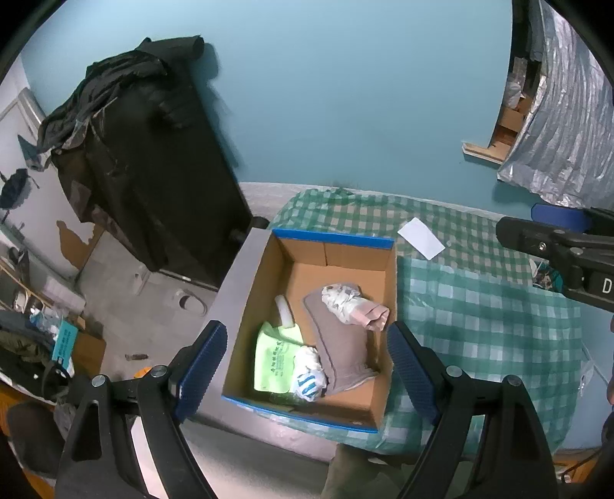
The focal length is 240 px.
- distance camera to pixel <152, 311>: 129.5 cm
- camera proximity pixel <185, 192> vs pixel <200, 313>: Pixel <185, 192>
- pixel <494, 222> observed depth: 84.0 cm
